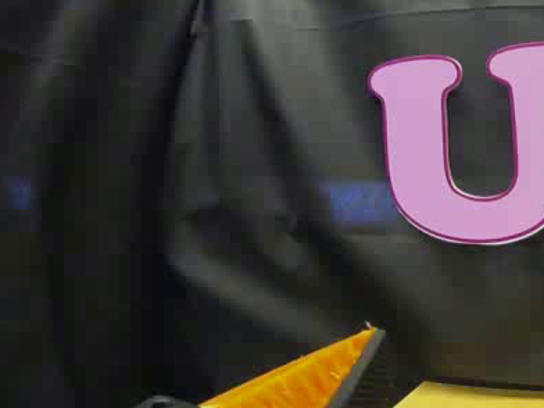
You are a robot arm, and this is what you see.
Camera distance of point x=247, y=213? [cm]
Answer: 79.8cm
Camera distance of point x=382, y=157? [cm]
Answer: 65.9cm
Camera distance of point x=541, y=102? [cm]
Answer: 49.2cm
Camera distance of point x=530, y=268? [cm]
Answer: 54.0cm
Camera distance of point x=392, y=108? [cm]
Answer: 63.4cm
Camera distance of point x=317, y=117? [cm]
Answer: 71.3cm
